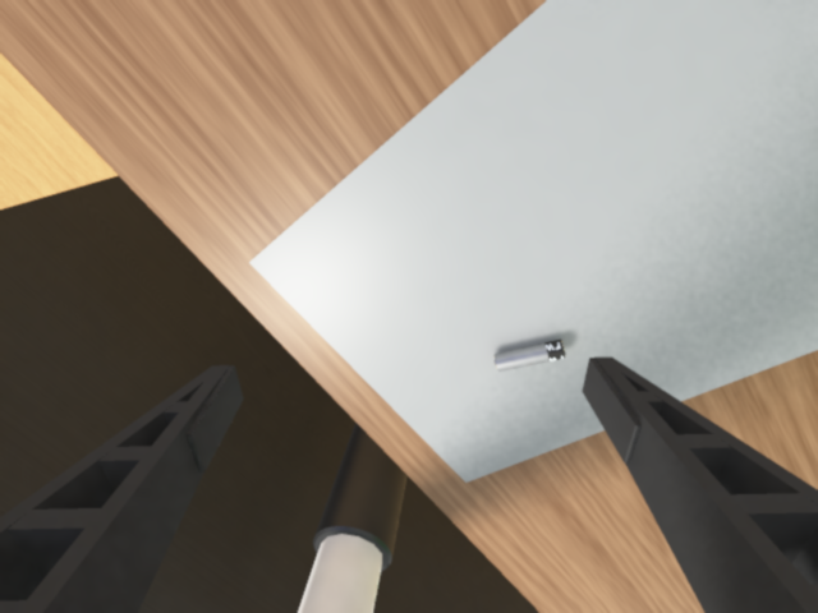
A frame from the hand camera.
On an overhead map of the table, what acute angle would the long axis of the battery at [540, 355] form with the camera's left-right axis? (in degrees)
Approx. 22 deg.
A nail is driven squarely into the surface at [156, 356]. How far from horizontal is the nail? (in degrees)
Approx. 0 deg.
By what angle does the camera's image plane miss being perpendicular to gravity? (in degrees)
Approx. 31 deg.
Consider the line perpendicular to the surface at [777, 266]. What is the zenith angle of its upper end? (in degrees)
Approx. 0 deg.
